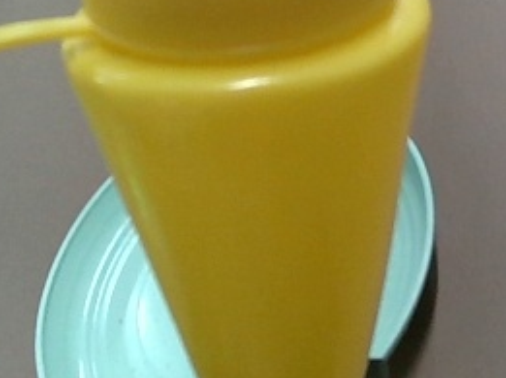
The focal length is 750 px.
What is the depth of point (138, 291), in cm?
36.8
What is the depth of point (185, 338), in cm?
10.0
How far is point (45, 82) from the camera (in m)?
0.54
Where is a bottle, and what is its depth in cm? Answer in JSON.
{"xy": [243, 66], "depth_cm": 8.0}
